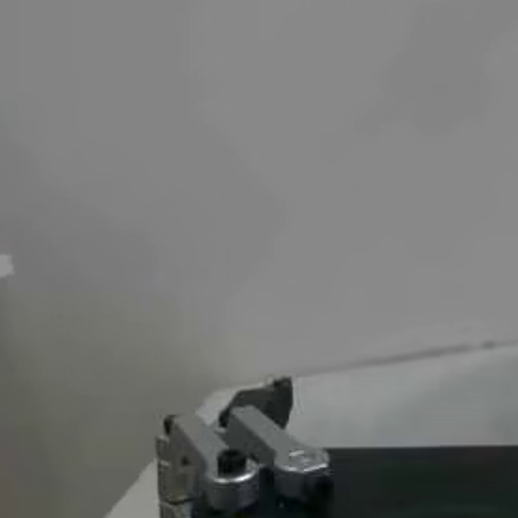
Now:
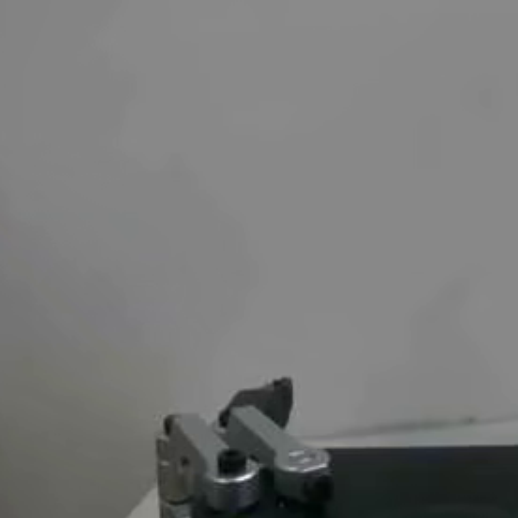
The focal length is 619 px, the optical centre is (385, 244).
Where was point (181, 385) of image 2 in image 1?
[207, 326]
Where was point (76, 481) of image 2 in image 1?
[111, 424]
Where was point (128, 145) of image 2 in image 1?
[142, 92]
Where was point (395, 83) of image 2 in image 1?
[402, 16]
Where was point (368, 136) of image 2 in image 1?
[378, 70]
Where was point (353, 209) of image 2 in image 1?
[366, 144]
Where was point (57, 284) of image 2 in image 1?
[81, 234]
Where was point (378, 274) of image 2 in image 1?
[393, 208]
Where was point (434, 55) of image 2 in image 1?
out of view
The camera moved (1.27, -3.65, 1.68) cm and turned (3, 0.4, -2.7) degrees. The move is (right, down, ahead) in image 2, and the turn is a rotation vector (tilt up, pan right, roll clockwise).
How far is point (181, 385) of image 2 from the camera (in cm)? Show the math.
In image 1: (207, 326)
Lens distortion: small
Without the rotation = (207, 326) rotated by (-3, -0.4, 2.7) degrees = (196, 351)
Parallax in y = 351 − 385 = -34 px
Pixels from centre = 351 − 244 = 107 px
Depth = (focal length × move down − pixels from centre × move ahead) / parallax = (619 × (-3.65) − 107 × 1.68) / (-34) = (-2259.35 − 179.76) / (-34) = -2439.11 / (-34) = 71.7 cm
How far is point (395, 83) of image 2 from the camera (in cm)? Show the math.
In image 1: (402, 16)
Lens distortion: small
Without the rotation = (402, 16) rotated by (-3, -0.4, 2.7) degrees = (407, 53)
Parallax in y = 53 − 83 = -30 px
Pixels from centre = 53 − 244 = -191 px
Depth = (focal length × move down − pixels from centre × move ahead) / parallax = (619 × (-3.65) − (-191) × 1.68) / (-30) = (-2259.35 − (-320.88)) / (-30) = -1938.47 / (-30) = 64.6 cm
